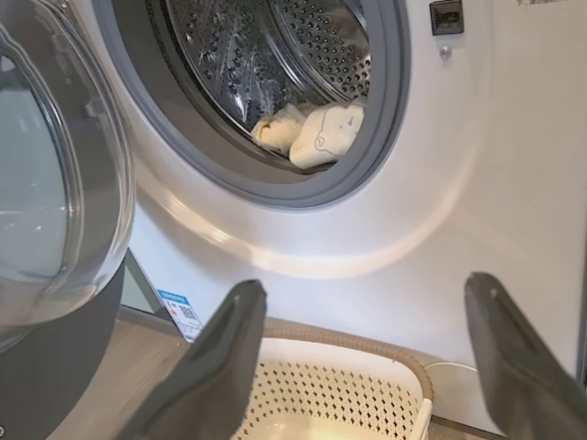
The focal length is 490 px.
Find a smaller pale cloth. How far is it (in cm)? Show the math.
Pixel: (278, 126)
Opposite edges: (267, 148), (292, 105)
Apparent size = √((292 − 267)² + (148 − 105)²) = 50 px
True size ≈ 6.0 cm
Depth = focal length × true size / apparent size = 490 × 6.0 / 50 = 58.8 cm
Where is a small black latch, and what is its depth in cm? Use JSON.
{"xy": [446, 9], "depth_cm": 32.1}
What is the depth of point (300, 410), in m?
0.66
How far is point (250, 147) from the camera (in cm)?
56.2
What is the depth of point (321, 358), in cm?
59.5
